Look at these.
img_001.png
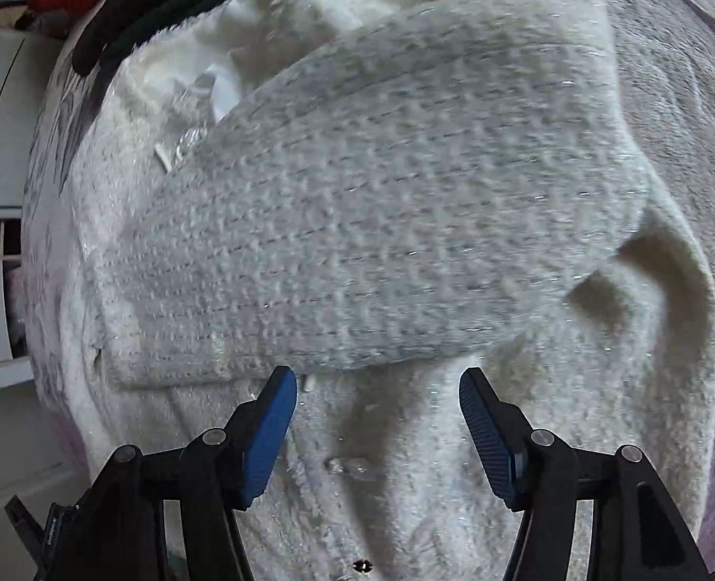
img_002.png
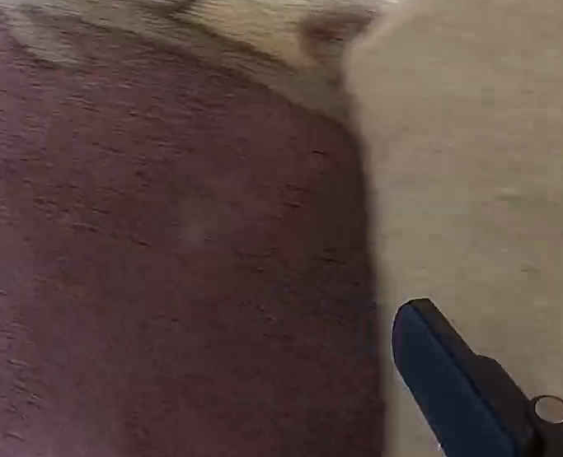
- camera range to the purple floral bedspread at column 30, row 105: 20.9 centimetres.
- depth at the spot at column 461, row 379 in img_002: 9.5 centimetres.
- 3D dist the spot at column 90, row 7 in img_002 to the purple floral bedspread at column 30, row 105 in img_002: 5.8 centimetres.
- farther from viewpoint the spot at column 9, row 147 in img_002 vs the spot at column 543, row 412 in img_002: The spot at column 9, row 147 in img_002.
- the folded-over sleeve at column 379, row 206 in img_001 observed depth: 10.4 centimetres.
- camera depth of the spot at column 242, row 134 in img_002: 22.2 centimetres.
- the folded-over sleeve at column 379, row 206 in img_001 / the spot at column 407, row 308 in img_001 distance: 3.7 centimetres.
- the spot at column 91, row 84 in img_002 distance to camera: 21.4 centimetres.
